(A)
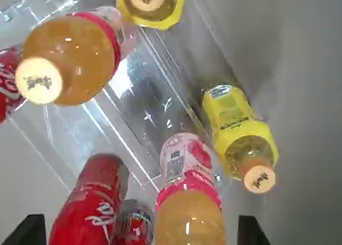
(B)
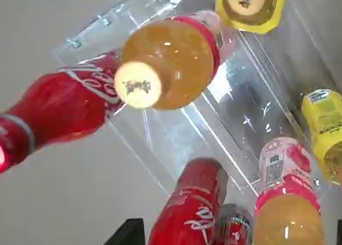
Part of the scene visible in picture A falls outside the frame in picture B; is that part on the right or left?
Right

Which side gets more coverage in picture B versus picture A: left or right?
Left

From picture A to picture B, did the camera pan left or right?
Left

